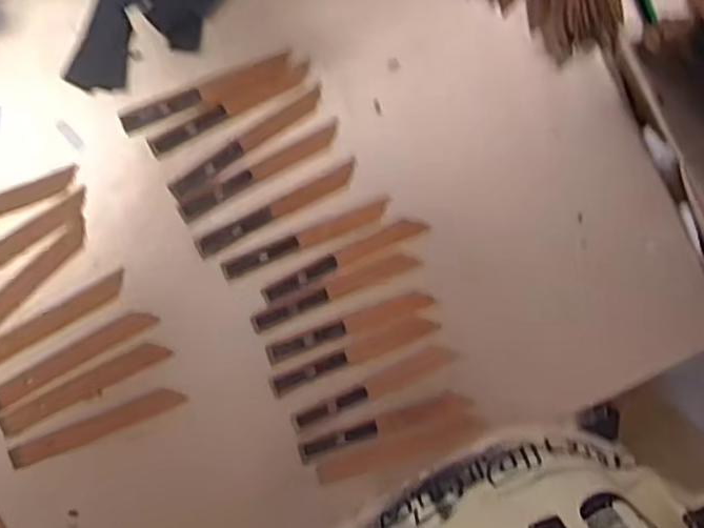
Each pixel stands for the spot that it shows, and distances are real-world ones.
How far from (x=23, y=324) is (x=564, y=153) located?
1.325 feet

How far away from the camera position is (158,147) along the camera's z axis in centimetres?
49.0

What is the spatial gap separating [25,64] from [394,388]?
1.123 feet

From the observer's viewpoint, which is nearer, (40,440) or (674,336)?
(40,440)

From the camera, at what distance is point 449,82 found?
0.52 m

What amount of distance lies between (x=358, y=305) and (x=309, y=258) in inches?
1.88

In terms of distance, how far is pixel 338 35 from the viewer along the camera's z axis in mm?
502

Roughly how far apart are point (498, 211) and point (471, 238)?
28 millimetres

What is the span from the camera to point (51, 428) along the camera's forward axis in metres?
0.48

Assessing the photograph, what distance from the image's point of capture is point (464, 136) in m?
0.52

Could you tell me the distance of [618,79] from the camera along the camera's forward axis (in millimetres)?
535

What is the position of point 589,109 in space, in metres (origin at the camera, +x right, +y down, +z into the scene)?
(0.172, -0.112, 0.529)

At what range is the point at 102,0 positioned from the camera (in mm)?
483

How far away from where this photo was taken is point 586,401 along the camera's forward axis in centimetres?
52.1

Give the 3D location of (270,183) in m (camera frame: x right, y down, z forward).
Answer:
(-0.057, -0.057, 0.501)

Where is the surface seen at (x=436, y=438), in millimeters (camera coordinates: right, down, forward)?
(59, 123, 508)

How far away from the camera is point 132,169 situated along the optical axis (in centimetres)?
48.7

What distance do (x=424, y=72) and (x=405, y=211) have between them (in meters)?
0.10

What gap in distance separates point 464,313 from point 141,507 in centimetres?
26.6
